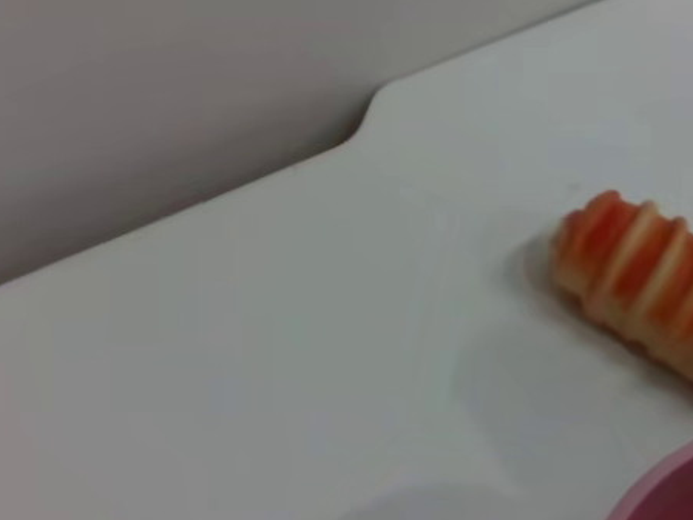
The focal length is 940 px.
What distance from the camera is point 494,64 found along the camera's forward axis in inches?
20.37

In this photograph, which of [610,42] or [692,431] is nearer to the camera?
[692,431]

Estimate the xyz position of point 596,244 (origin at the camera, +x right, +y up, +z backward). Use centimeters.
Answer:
(9.9, 0.6, -38.4)

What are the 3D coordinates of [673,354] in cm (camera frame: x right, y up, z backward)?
(12.8, -3.7, -37.9)

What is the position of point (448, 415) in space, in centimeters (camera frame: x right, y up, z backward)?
(3.8, -5.8, -35.2)

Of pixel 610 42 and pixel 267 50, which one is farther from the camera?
pixel 610 42

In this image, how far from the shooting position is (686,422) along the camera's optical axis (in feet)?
1.25

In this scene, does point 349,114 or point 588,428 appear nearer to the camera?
point 588,428

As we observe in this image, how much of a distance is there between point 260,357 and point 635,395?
0.15 meters

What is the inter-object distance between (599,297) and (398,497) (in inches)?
4.81

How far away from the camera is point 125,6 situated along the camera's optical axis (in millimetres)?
315

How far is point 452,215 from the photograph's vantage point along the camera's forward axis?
428 millimetres

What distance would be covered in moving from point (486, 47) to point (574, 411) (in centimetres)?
23.4

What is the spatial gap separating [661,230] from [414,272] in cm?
9.9

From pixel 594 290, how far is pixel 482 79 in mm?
164

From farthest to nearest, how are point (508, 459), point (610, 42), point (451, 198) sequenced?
point (610, 42), point (451, 198), point (508, 459)

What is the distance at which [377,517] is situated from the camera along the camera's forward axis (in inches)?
12.43

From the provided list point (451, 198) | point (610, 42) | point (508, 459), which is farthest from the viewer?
point (610, 42)

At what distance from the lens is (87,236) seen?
1.277ft

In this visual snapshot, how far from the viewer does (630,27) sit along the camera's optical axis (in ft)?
1.90

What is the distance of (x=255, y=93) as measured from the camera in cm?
40.4

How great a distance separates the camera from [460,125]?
0.47 metres

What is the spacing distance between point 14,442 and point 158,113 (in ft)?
0.46
